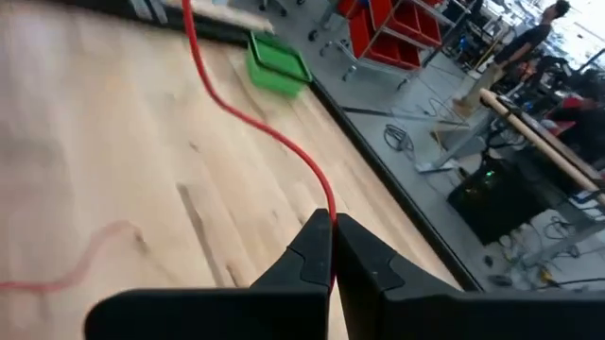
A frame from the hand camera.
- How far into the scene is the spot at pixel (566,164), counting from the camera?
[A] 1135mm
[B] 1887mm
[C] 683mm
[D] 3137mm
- [B]
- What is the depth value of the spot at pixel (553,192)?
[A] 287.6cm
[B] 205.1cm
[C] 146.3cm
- [B]
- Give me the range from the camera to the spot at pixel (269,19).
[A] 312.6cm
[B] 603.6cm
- [A]
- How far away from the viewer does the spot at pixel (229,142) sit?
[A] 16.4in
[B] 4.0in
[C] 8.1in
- [A]
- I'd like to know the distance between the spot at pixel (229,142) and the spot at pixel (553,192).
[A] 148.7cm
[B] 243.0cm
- [B]
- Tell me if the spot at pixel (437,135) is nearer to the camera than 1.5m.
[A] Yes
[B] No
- [B]
